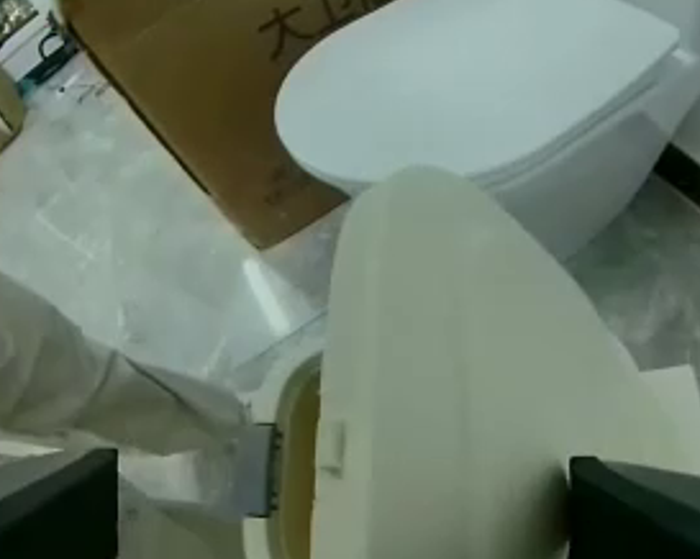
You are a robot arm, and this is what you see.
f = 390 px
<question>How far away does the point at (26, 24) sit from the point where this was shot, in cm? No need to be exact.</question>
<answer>Around 220 cm</answer>
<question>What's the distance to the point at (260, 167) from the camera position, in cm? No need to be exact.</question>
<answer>Around 67 cm</answer>
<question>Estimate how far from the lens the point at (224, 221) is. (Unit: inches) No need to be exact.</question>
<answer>Around 36 in</answer>
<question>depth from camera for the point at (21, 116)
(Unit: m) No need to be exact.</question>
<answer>Around 1.96 m</answer>
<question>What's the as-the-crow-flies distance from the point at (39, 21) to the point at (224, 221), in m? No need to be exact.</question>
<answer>Around 3.18 m</answer>
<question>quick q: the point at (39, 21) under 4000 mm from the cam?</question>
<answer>Yes</answer>
